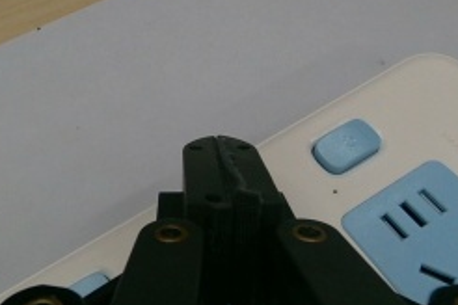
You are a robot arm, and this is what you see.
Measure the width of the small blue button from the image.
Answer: ~0.5 inches
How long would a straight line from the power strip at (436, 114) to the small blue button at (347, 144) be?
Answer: ~1.1 inches
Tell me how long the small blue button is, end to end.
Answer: ~0.7 inches
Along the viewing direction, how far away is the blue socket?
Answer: ~3.9 inches
